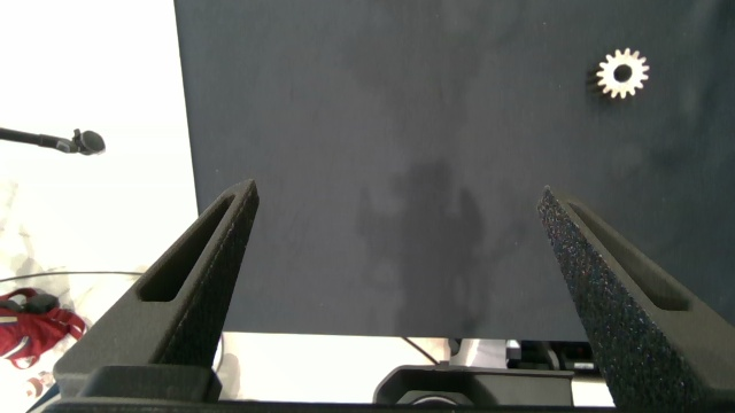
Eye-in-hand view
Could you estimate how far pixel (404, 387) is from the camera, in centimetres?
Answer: 39.8 centimetres.
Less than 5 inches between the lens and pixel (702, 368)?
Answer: Yes.
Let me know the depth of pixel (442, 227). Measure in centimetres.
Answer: 39.8 centimetres.
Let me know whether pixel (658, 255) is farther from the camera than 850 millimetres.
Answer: No.
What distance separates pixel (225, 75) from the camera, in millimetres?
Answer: 410 millimetres.
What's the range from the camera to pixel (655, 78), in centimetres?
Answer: 35.0 centimetres.
